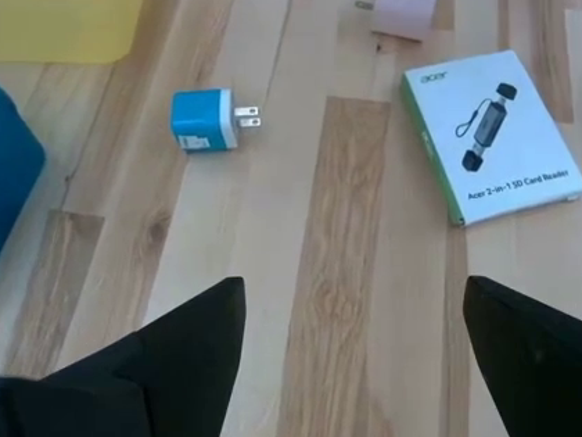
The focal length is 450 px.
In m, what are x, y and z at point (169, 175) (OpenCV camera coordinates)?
(-0.083, -0.029, 0.313)

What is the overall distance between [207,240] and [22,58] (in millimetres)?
211

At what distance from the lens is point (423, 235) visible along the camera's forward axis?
0.29m

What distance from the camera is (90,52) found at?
0.34 meters

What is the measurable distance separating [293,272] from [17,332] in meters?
0.17

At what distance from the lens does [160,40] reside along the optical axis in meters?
0.36

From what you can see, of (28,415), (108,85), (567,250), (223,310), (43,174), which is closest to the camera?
(28,415)

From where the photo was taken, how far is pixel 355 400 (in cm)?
25.2

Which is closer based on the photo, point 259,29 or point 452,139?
point 452,139

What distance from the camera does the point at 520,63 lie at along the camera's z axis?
1.033ft

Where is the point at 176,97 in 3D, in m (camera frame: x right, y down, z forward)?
(-0.074, -0.078, 0.297)

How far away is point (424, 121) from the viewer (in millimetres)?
301

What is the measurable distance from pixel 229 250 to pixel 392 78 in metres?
0.18

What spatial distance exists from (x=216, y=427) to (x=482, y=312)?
6.0 cm

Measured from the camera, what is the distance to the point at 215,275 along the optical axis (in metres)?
0.28

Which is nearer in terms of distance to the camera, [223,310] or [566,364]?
[566,364]

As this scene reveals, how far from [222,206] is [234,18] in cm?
16.5

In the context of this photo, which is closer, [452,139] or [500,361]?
[500,361]

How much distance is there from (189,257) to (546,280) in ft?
0.74

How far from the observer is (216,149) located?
308mm

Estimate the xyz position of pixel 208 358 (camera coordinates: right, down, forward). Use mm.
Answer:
(-15, 25, 82)

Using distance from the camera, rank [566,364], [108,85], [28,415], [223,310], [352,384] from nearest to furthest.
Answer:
[28,415] < [566,364] < [223,310] < [352,384] < [108,85]

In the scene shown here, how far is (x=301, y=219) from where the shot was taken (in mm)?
295
